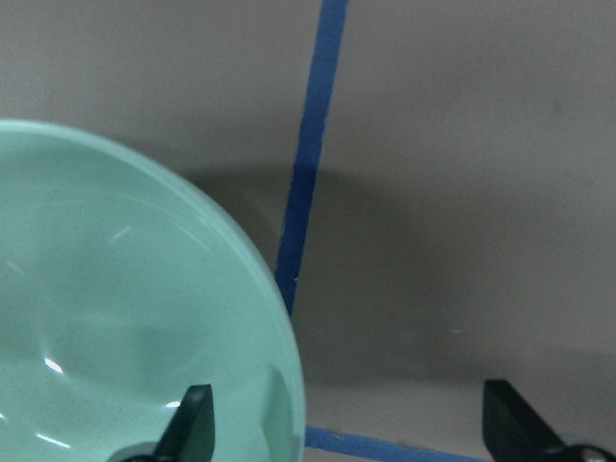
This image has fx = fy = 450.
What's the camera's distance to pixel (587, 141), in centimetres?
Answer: 17 centimetres
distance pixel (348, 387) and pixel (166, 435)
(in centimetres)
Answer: 9 centimetres
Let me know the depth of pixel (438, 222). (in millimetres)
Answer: 176 millimetres
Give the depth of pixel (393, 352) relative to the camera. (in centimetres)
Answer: 19 centimetres
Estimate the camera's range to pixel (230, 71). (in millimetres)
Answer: 172 millimetres
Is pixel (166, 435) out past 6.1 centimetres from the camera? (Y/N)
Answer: Y
